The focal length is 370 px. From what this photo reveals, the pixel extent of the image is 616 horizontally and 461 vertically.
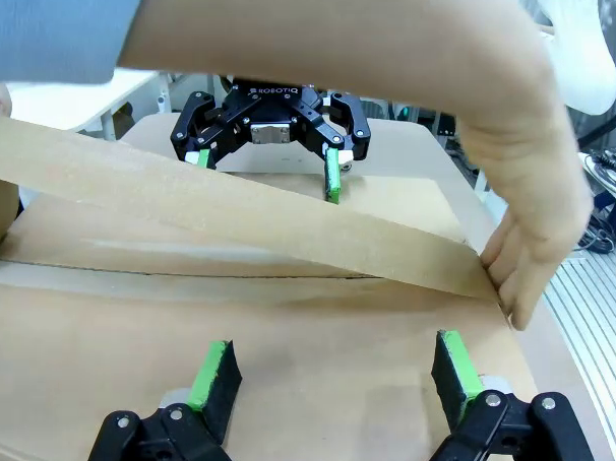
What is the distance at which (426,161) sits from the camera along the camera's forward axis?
58.4 centimetres

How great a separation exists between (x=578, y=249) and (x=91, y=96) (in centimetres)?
130.8

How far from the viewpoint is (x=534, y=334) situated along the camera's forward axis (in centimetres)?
29.6

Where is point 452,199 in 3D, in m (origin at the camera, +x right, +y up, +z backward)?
(0.203, 0.045, -0.488)

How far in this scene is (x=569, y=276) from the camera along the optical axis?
0.57 metres

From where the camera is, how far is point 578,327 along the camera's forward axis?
466 millimetres

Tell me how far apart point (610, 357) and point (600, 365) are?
0.106 feet

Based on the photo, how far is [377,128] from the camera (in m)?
0.69

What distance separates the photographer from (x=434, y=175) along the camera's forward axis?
546 millimetres

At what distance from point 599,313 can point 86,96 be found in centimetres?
135.3

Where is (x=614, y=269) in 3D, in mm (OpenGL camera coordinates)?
(653, -75, -586)

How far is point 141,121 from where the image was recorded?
0.70 m

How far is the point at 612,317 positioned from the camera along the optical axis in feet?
1.57

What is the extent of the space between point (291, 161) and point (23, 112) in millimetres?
932

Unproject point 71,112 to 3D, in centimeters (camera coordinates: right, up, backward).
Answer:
(-62.1, 31.8, -79.6)

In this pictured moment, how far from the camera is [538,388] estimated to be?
24.8 cm
